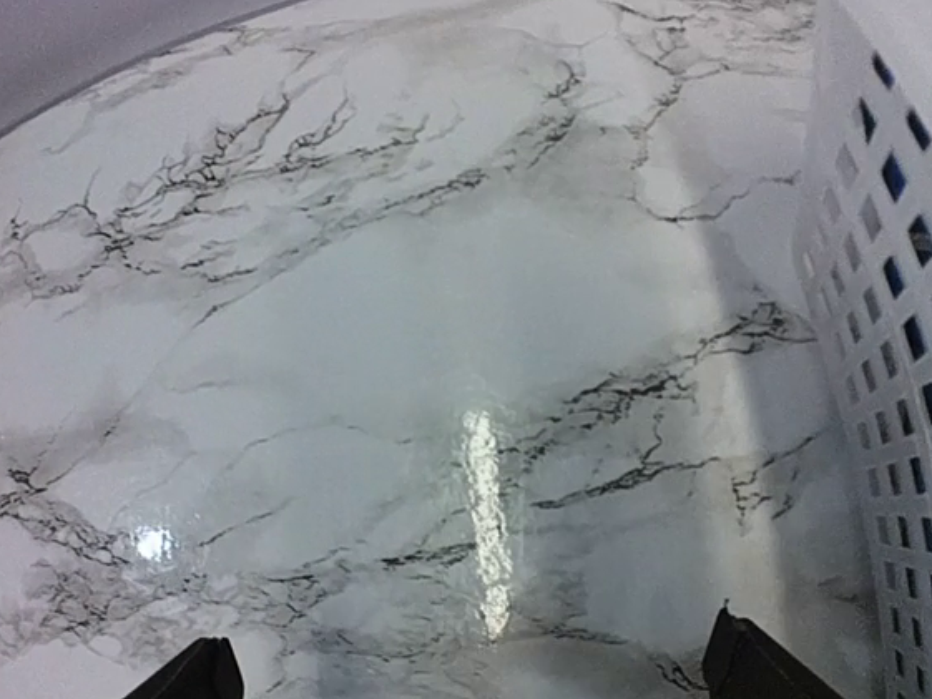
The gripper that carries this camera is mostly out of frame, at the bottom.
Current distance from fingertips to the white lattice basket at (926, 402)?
9.2 centimetres.
